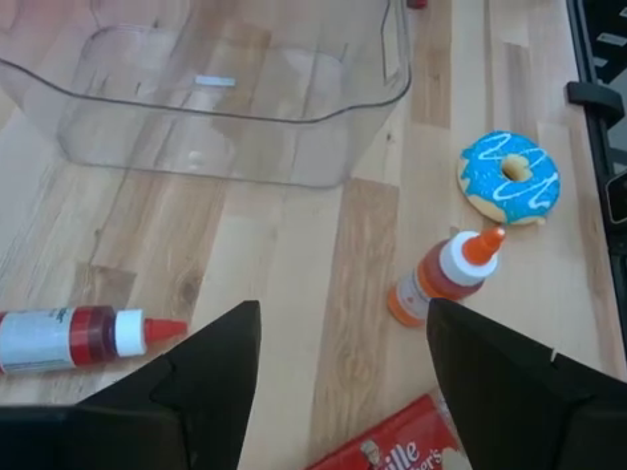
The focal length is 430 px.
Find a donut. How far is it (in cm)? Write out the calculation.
Location: (510, 185)
Opposite edges: (458, 177), (558, 177)
Size in pixels = 558 − 458 = 100 px
Real size ≈ 8.0 cm
Depth = focal length × real size ÷ size in pixels = 430 × 8.0 ÷ 100 = 34.4 cm
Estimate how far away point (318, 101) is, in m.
0.38
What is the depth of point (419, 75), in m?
0.41
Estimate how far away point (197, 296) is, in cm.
29.3
